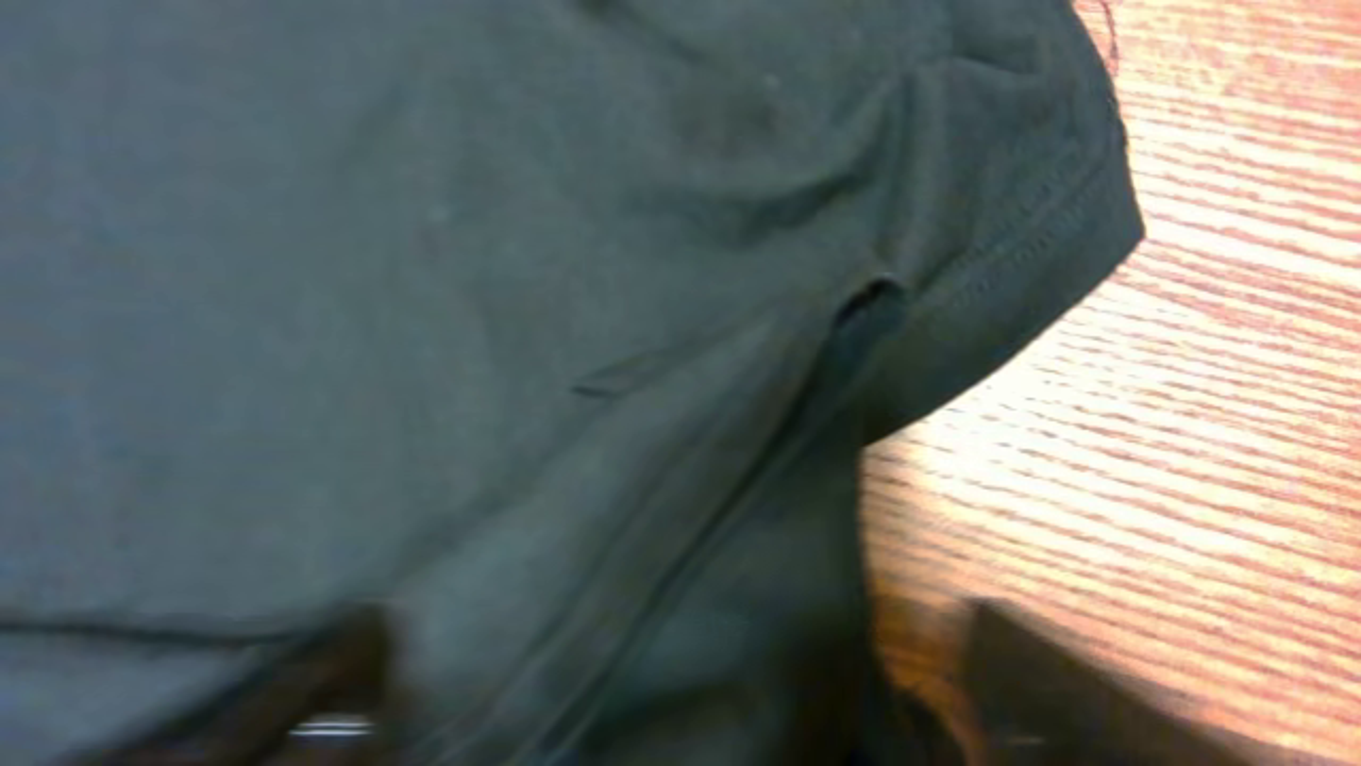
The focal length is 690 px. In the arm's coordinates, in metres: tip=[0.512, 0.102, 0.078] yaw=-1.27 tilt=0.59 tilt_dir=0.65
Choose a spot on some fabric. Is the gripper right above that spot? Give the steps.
Fabric: at (494, 277)
Spot straight below the gripper: (747, 557)
Offset right in the image ≈ -0.073 m
Offset up in the image ≈ 0.076 m
Image right, in the arm's axes = (cos(yaw), sin(yaw)) = (cos(-1.27), sin(-1.27)) = (0.296, -0.955)
Image up, in the arm's axes = (-sin(yaw), cos(yaw)) = (0.955, 0.296)
Move = offset right × image right + offset up × image up = -0.073 × (0.296, -0.955) + 0.076 × (0.955, 0.296) = (0.051, 0.092) m
Goal = tip + move = (0.512, 0.102) + (0.051, 0.092) = (0.563, 0.194) m
Length of the move = √(0.051² + 0.092²) = 0.105 m
Lined up (within 0.02 m)? 0.105 ≥ 0.02, so no
